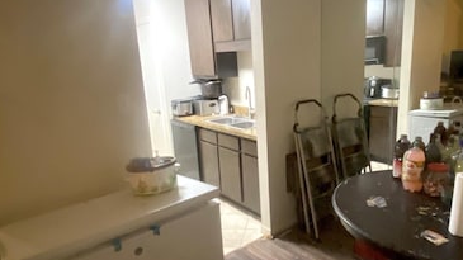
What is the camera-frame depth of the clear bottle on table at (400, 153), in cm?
168.2
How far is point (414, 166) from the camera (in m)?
1.483
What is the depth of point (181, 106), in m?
3.682
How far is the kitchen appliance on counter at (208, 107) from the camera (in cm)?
371.7
